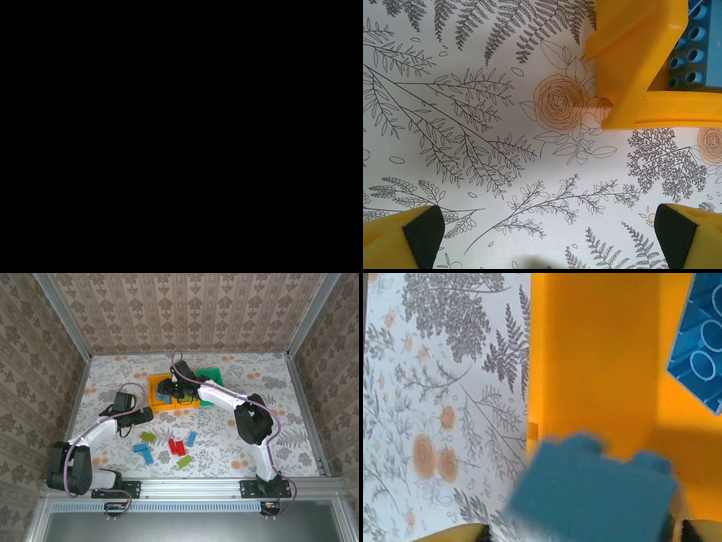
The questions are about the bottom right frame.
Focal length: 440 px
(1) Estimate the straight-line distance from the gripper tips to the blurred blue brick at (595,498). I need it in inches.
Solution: 0.4 in.
